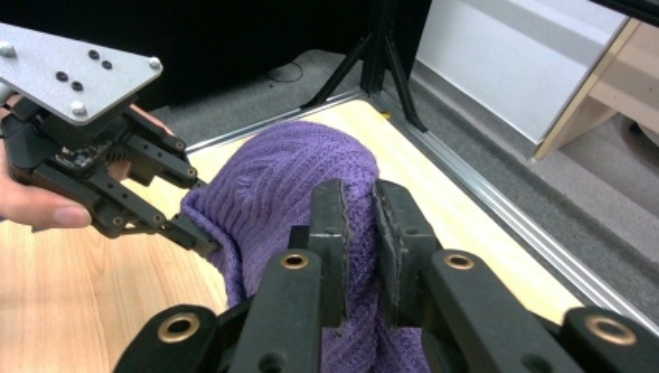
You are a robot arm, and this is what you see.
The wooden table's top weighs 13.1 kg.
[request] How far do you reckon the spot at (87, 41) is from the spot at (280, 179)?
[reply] 133.0 cm
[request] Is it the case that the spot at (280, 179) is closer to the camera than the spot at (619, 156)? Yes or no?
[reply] yes
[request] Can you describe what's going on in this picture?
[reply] Two black grippers are holding a purple knitted item above a light wooden table. A hand is visible at the left by one of the grippers. Behind the table there is a grey carpeted floor, a black stand and some pale furniture.
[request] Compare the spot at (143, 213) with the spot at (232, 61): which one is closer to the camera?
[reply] the spot at (143, 213)
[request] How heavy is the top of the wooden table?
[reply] 13.1 kg
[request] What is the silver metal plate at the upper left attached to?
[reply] The metal plate is on top of the black gripper at the left.
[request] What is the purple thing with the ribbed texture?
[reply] A piece of knitted fabric, perhaps a hat
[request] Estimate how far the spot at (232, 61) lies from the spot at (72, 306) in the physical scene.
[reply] 128.9 cm
